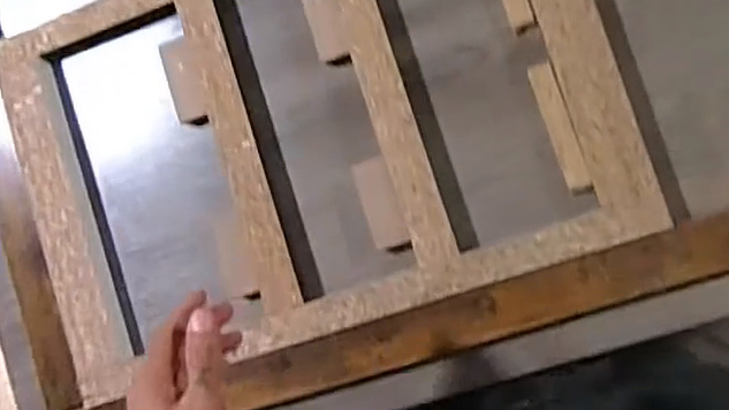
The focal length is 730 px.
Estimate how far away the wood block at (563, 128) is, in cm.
64.6
